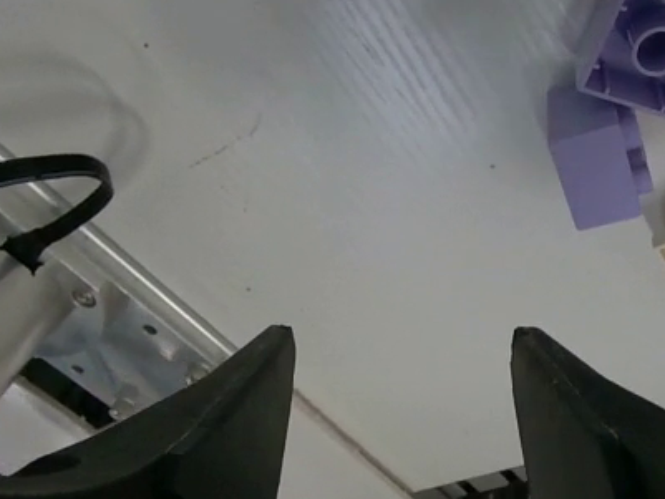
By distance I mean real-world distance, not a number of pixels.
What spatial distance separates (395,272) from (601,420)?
0.563ft

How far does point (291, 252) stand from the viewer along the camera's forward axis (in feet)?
0.865

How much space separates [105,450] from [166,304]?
0.217 metres

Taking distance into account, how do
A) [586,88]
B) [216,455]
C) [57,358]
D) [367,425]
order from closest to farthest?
[216,455], [586,88], [57,358], [367,425]

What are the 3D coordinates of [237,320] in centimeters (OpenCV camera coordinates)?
(-4.1, 3.2, 29.9)

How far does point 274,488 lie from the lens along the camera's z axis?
13.2 cm

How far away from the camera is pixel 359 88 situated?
209 mm

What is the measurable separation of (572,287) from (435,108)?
90 millimetres

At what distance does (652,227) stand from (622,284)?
0.028 metres

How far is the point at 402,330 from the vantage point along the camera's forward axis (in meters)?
0.277

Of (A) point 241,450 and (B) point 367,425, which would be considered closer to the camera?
(A) point 241,450

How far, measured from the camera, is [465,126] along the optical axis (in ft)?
0.683

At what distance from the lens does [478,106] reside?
0.202m

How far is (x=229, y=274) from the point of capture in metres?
0.281

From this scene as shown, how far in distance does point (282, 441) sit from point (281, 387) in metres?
0.012

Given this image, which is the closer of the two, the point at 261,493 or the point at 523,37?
the point at 261,493

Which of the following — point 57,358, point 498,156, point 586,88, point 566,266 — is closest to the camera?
point 586,88

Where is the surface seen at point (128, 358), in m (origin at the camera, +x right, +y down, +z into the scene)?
(-0.083, 0.045, 0.280)

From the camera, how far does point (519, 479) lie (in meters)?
0.358

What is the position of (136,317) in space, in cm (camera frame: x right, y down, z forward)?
(-8.4, 3.0, 29.7)

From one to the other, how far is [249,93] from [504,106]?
3.30 inches

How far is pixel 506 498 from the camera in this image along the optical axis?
372mm

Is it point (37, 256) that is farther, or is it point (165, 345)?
point (165, 345)
